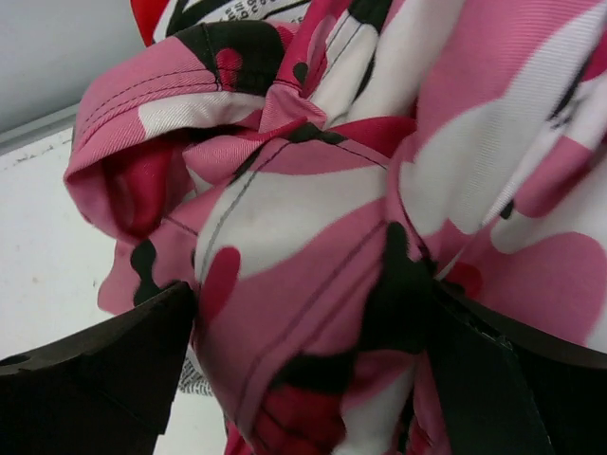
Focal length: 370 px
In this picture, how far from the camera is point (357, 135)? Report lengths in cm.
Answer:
13.4 cm
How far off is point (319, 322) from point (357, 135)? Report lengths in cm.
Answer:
6.9 cm
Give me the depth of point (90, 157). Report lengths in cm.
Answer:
12.4 cm
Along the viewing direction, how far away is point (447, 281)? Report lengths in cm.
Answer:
12.8 cm
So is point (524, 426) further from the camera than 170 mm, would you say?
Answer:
no
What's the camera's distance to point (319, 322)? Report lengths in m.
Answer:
0.110 m
